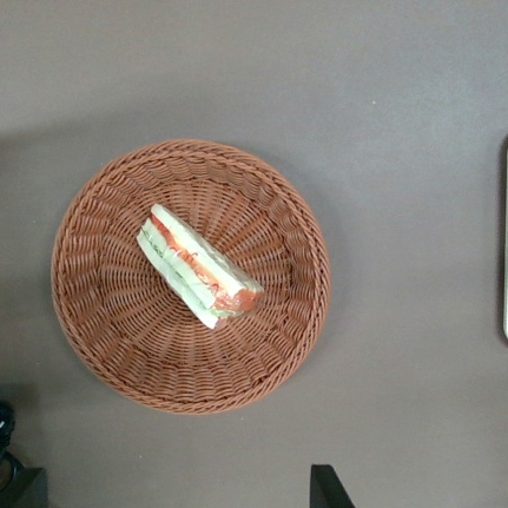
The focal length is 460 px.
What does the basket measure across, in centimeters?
29.2cm
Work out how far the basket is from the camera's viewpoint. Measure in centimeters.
52.5cm
